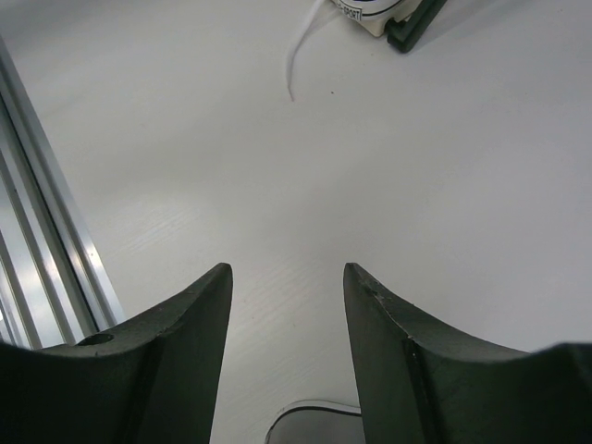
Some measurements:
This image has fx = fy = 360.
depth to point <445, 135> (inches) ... 14
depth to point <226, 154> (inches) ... 15
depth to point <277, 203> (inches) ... 14
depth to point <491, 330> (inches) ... 12
